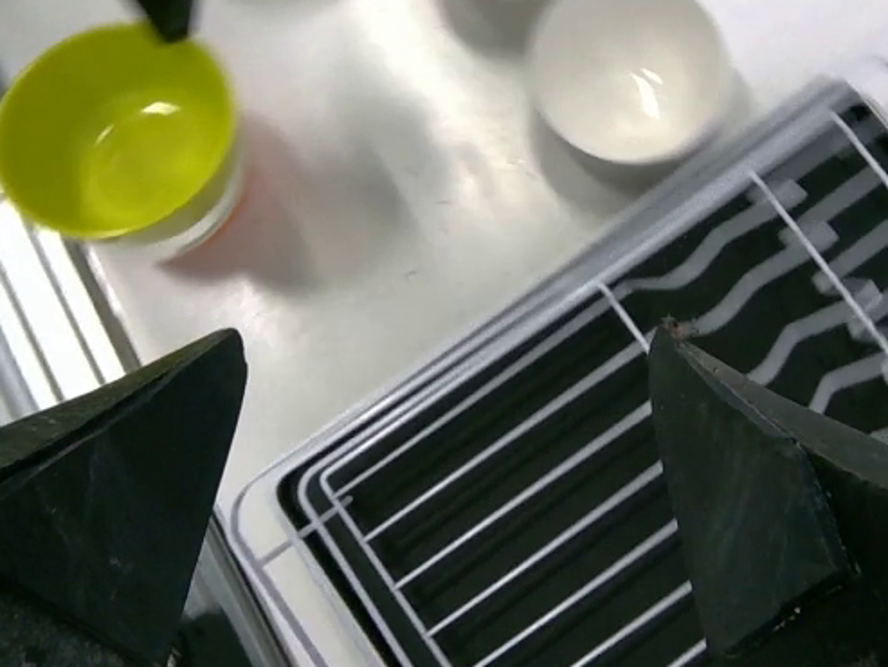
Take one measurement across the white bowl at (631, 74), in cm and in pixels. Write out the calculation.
Physical span ≈ 11.8 cm
Edge pixels: (530, 70), (732, 70)
Apparent span = 732 − 530 = 202 px
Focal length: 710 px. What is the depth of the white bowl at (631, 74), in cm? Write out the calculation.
Distance = focal length × physical span ÷ apparent span = 710 × 11.8 ÷ 202 = 41.5 cm
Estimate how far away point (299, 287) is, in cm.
46.6
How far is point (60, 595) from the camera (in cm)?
8.5
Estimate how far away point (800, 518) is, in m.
0.08
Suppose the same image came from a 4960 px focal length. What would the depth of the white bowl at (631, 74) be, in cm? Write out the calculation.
Distance = focal length × physical span ÷ apparent span = 4960 × 11.8 ÷ 202 = 289.7 cm
